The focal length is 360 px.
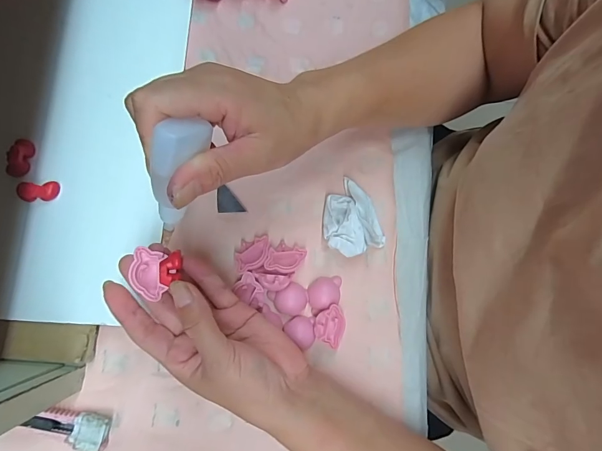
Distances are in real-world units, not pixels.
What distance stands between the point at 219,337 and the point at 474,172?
21.4 cm

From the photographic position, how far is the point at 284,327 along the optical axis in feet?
1.012

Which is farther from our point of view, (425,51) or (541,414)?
(425,51)

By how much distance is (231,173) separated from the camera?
0.204 m

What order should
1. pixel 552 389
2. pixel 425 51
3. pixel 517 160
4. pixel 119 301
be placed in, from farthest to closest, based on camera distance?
1. pixel 425 51
2. pixel 119 301
3. pixel 517 160
4. pixel 552 389

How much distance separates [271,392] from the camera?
236 millimetres

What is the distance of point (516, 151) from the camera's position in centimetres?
22.7

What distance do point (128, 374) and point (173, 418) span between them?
5.2 cm

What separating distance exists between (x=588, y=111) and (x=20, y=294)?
412 millimetres

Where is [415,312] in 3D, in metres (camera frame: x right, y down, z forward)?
(0.104, 0.078, 0.324)

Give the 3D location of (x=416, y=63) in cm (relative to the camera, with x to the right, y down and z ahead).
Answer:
(9.0, -12.6, 28.0)

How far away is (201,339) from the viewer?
0.233 metres

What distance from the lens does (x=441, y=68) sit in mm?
278

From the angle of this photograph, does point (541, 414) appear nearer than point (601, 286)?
No

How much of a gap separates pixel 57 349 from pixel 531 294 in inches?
13.51

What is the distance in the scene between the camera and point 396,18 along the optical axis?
36.5 centimetres

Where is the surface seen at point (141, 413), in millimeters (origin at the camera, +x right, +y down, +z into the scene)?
(-131, 155, 296)

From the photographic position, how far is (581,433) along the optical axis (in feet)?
0.604

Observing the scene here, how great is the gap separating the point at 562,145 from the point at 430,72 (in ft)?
0.377

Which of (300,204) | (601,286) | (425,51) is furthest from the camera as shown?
(300,204)

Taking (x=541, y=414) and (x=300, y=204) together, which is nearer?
(x=541, y=414)

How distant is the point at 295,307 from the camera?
1.023 feet

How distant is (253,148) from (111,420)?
0.816 feet
